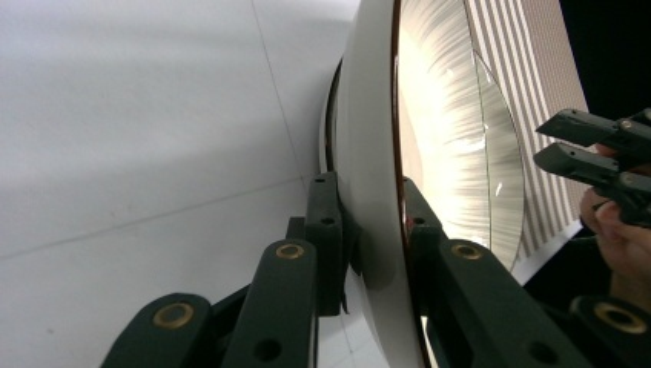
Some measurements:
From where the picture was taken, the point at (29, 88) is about 12.1 centimetres away.
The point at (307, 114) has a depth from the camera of 19.4 centimetres.
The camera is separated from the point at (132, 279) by 13.1 centimetres.
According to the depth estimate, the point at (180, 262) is 14.2 centimetres from the camera.
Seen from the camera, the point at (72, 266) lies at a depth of 12.1 centimetres.
